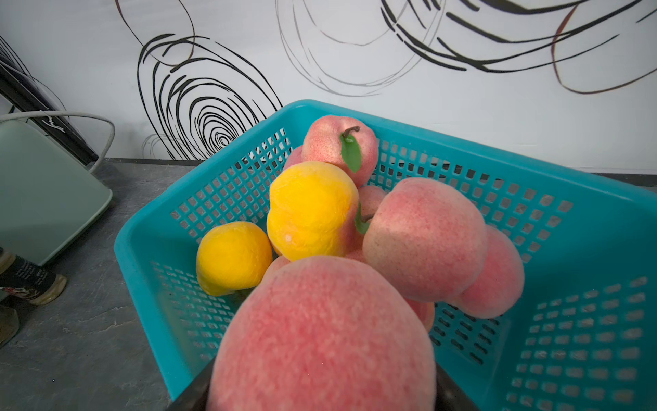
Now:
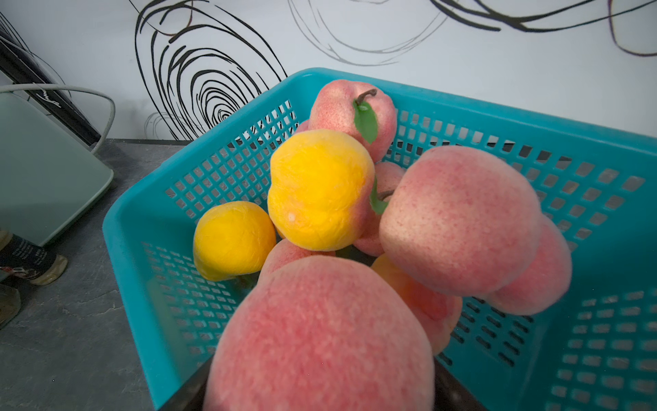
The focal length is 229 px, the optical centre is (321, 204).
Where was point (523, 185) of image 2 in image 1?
[472, 212]
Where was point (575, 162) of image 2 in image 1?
[522, 188]
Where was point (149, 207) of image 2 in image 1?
[155, 228]
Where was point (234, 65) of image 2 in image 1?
[231, 93]
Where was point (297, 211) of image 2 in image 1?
[293, 232]
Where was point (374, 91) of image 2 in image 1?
[357, 128]
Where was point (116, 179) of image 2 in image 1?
[115, 199]
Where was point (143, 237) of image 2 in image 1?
[151, 257]
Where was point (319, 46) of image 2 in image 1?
[310, 79]
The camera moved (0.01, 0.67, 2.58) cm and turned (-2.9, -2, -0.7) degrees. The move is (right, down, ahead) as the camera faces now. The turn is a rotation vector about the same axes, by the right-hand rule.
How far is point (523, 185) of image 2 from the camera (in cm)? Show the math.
In image 1: (472, 212)
Lens distortion: small
With the camera's turn undone = (472, 212) rotated by (2.9, 2, 0.7) degrees = (484, 202)
Parallax in x = 484 - 523 = -39 px
Pixels from centre = 484 - 321 = 163 px
Depth = (focal length × move right - pixels from centre × move ahead) / parallax = (229 × 0.01 - 163 × 2.58) / (-39) = (2.29 - 420.54) / (-39) = -418.25 / (-39) = 10.7 cm
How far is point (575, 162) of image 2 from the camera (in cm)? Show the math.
In image 1: (522, 188)
Lens distortion: small
With the camera's turn undone = (522, 188) rotated by (2.9, 2, 0.7) degrees = (538, 178)
Parallax in x = 538 - 575 = -37 px
Pixels from centre = 538 - 321 = 217 px
Depth = (focal length × move right - pixels from centre × move ahead) / parallax = (229 × 0.01 - 217 × 2.58) / (-37) = (2.29 - 559.86) / (-37) = -557.57 / (-37) = 15.1 cm
